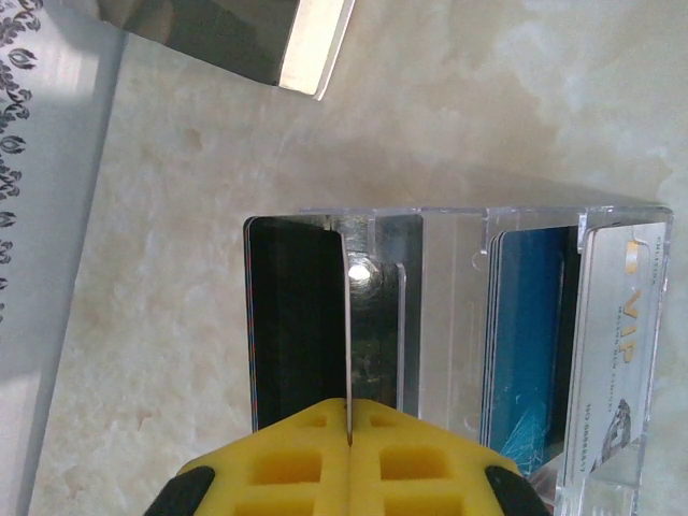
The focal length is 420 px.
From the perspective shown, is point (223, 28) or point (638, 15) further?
point (223, 28)

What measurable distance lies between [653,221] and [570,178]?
0.110ft

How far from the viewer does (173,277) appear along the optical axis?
29.5 cm

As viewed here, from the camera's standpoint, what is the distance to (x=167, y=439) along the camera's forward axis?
1.069ft

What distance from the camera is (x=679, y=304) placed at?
15.9 cm

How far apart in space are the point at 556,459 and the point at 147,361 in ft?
0.938

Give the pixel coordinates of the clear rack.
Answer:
(484, 212)

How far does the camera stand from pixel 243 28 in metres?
0.188

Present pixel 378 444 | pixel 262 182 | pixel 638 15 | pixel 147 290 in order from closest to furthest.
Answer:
pixel 378 444
pixel 638 15
pixel 262 182
pixel 147 290

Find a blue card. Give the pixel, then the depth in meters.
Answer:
[527,323], 0.129 meters

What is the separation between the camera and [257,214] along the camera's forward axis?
9.86 inches

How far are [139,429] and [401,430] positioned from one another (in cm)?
33.8

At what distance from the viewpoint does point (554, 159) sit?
17.2cm

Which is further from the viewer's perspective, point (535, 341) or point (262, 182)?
point (262, 182)

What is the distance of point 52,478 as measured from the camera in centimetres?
43.0

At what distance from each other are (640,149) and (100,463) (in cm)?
45.9

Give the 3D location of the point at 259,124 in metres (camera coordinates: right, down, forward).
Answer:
(-0.048, -0.079, 0.241)

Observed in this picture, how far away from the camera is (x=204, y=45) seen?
200mm

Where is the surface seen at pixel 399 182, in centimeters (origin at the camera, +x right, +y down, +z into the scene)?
(2.7, -3.9, 20.6)

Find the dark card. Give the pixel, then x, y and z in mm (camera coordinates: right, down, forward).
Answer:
(296, 323), at (-13, 17, 117)
